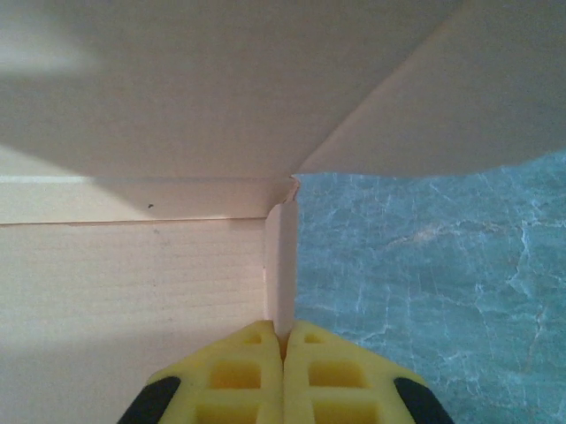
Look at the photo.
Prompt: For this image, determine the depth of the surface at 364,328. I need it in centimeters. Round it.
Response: 24

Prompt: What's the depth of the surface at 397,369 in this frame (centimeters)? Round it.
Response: 7

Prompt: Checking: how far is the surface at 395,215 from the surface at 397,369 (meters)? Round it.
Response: 0.22

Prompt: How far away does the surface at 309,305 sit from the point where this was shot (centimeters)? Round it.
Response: 27

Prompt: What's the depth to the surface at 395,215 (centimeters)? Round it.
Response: 28

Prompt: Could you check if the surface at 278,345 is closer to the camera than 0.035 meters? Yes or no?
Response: No.

